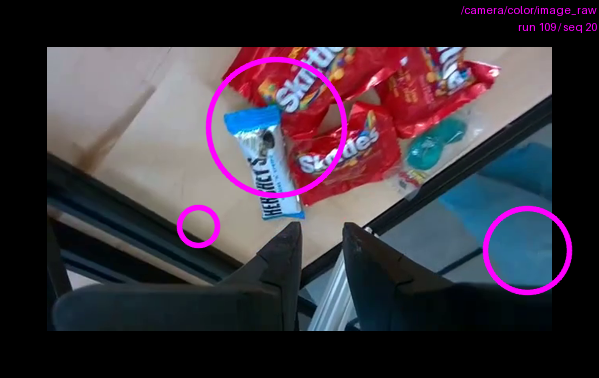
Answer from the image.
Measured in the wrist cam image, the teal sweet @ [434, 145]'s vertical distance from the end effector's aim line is 2.4 centimeters up.
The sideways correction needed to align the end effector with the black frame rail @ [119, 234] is 14.3 centimeters to the left.
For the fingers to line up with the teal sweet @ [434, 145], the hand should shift 8.4 centimeters to the right.
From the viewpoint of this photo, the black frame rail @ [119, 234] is 18.6 centimeters away.
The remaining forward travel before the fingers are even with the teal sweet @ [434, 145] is 8.6 centimeters.
